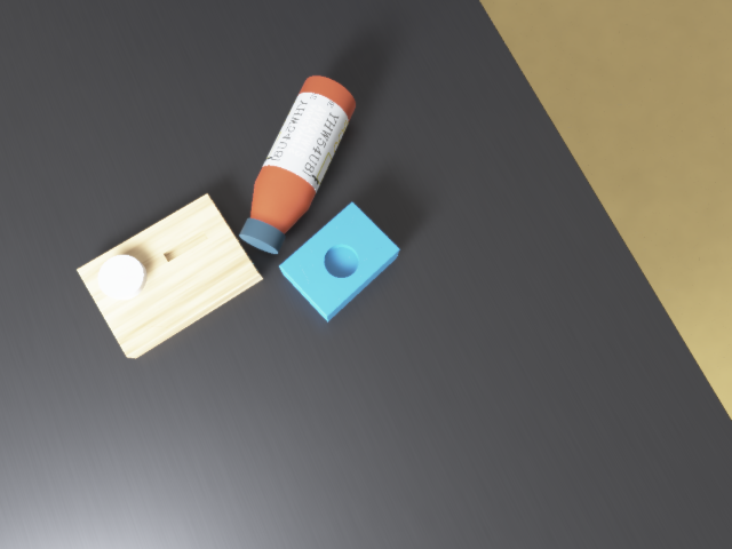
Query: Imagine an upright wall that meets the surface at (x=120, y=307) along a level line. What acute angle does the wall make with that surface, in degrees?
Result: 90
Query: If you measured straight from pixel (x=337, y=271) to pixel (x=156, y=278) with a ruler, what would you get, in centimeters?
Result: 12.9
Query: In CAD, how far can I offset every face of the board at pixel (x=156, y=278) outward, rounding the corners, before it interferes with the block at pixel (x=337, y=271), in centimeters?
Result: 1.6
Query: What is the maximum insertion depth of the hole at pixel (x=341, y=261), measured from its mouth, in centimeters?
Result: 0.7
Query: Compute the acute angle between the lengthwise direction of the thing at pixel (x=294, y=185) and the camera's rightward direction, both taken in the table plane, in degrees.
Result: 68
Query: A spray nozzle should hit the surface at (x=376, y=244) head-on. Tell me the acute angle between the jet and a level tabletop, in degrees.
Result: 90
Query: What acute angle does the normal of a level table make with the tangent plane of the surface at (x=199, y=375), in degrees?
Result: 90
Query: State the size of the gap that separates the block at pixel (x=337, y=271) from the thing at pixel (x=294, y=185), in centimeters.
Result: 0.9
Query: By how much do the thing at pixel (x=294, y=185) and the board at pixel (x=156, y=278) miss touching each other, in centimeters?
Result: 0.4
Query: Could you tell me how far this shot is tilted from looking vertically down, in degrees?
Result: 13
